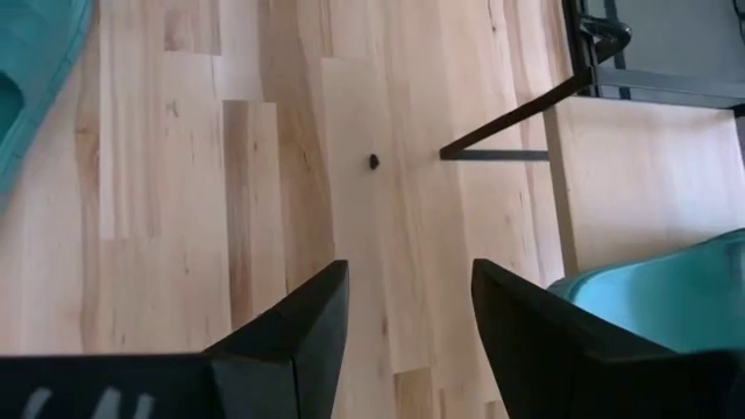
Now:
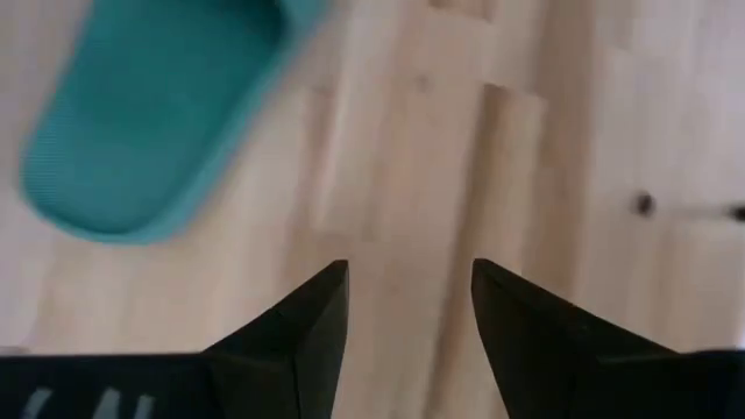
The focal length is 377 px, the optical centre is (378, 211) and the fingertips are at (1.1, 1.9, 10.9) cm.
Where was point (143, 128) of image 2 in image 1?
out of view
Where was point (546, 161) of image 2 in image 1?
[287, 145]
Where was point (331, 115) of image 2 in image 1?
[97, 148]
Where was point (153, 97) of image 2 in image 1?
out of view
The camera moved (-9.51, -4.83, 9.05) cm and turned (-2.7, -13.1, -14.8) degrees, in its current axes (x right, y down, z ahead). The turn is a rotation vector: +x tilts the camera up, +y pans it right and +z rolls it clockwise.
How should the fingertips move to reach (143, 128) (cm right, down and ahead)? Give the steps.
Same point in image 1: out of view, so can't triangulate
Estimated depth ≈ 18.7 cm
Right of the camera = (x - centre x) · depth / focal length = (143 - 378) · 18.7 / 377 = -11.7 cm
Down from the camera = (y - centre y) · depth / focal length = (128 - 211) · 18.7 / 377 = -4.1 cm
From the fingertips = (right, down, depth) - fingertips = (-11.7, -4.1, 18.7) - (1.1, 1.9, 10.9) = (-12.8, -6.0, 7.8) cm
Would closing now pinch that exact spot? no
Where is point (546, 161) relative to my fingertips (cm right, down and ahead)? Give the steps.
Same point in image 1: (287, 145)
Lens distortion: small
With the camera's turn undone = (287, 145) rotated by (2.7, 13.1, 14.8) degrees = (395, 118)
Parallax in x = 395 - 546 = -151 px
Pixels from centre = 395 - 378 = 17 px
Depth = (focal length · move right - pixels from centre · move ahead) / parallax = (377 · (-9.51) - 17 · 9.05) / (-151) = (-3585.27 - 153.85) / (-151) = -3739.12 / (-151) = 24.8 cm
Right of the camera = (x - centre x) · depth / focal length = (546 - 378) · 24.8 / 377 = 11.1 cm
Down from the camera = (y - centre y) · depth / focal length = (161 - 211) · 24.8 / 377 = -3.3 cm
From the fingertips = (right, down, depth) - fingertips = (11.1, -3.3, 24.8) - (1.1, 1.9, 10.9) = (10.0, -5.2, 13.9) cm
Would closing now pinch that exact spot? no
